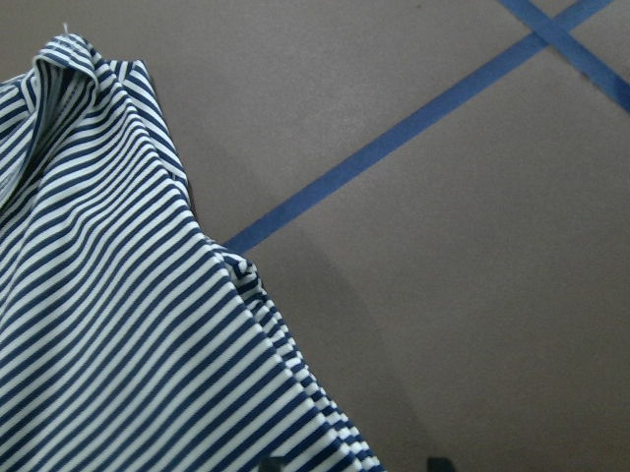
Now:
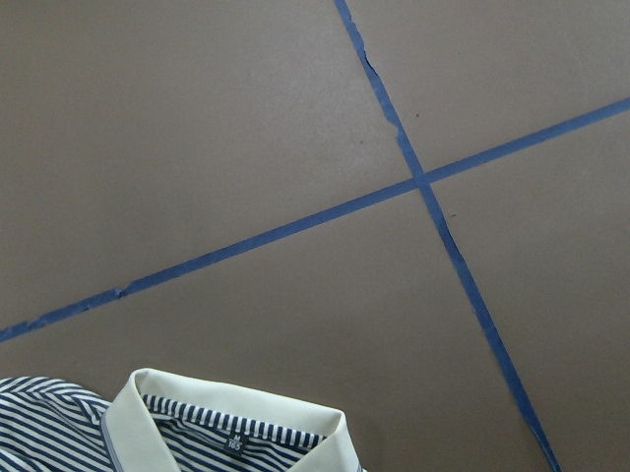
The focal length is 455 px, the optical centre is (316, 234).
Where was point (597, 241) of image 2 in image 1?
out of view
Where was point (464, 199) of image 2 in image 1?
out of view
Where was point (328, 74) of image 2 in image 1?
out of view
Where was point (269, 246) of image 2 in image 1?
[305, 218]
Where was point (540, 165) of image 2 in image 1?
out of view
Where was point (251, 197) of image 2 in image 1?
[254, 146]
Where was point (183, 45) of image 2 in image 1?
out of view
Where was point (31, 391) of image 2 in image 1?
out of view
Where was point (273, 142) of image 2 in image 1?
[269, 53]
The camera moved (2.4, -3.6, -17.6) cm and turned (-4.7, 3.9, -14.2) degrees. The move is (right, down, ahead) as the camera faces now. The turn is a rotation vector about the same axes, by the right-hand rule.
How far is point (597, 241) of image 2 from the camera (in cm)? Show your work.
Same point in image 1: out of view, so can't triangulate
Estimated depth ≈ 35.6 cm
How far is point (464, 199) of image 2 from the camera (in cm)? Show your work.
Same point in image 1: out of view, so can't triangulate
Estimated depth ≈ 37.4 cm
